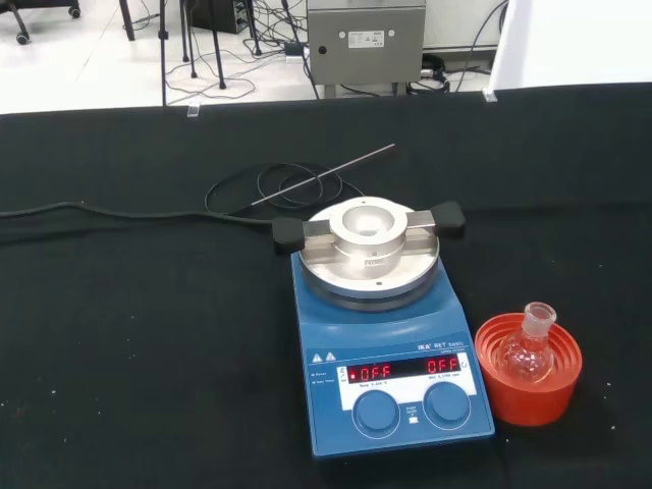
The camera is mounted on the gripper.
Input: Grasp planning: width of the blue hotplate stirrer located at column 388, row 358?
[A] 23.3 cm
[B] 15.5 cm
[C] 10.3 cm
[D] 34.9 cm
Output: [B]
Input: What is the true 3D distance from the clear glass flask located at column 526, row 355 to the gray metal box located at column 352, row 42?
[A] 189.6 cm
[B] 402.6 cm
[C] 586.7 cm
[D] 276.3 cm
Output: [A]
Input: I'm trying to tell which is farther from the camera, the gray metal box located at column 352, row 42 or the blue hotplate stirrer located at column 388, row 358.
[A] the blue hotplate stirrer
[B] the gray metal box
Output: [B]
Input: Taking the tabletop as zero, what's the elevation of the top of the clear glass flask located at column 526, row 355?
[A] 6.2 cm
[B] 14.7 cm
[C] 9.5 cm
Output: [C]
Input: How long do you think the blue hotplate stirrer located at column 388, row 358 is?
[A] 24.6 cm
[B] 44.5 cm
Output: [A]
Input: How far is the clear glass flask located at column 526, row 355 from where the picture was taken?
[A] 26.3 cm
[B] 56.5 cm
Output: [B]
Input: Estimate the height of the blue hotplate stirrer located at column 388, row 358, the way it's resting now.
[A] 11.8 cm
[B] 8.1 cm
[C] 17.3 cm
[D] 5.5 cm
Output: [A]
